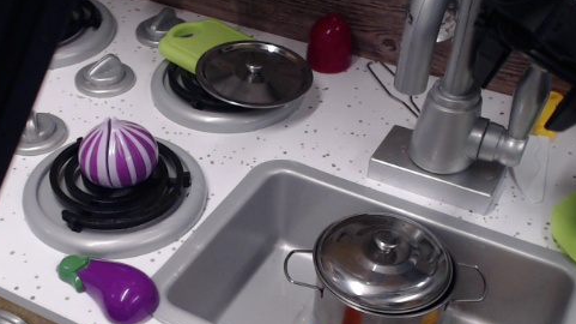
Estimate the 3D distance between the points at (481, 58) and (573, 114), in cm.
6.6
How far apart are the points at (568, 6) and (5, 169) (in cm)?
35.0
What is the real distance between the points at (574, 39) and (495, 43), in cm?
4.7
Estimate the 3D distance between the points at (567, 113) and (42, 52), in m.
0.40
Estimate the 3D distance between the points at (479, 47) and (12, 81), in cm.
37.6
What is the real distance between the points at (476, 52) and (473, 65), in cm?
1.3
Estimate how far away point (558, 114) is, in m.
0.47
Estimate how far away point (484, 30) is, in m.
0.44
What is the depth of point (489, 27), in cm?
43.9
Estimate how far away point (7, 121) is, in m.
0.15
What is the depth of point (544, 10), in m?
0.43
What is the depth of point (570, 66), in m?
0.44
